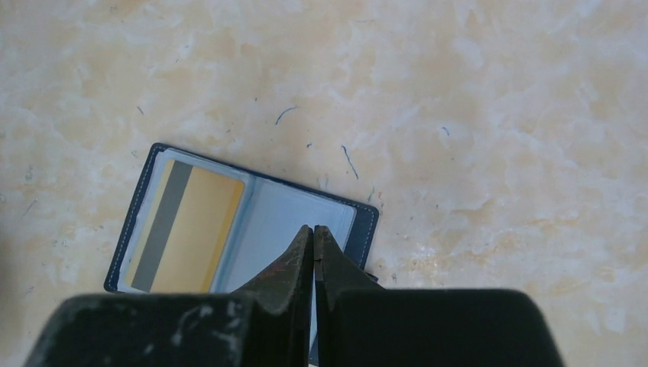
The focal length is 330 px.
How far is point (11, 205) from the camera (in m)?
0.231
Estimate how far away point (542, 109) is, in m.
0.214
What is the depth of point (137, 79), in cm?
23.5
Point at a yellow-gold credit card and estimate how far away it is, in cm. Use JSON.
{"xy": [196, 196], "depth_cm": 21.2}
